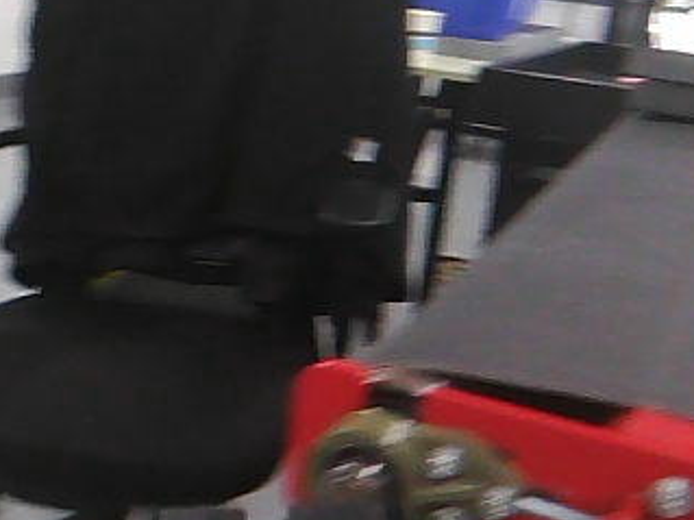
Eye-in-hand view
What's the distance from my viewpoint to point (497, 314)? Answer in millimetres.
Approx. 691 mm.
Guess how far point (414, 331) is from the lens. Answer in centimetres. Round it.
Approx. 65 cm.
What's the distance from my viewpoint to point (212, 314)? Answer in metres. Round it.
Approx. 1.48 m.
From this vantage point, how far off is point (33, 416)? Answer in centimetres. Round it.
Approx. 117 cm.
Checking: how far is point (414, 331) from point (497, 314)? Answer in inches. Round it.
Approx. 3 in.
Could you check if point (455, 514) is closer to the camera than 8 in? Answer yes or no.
No.
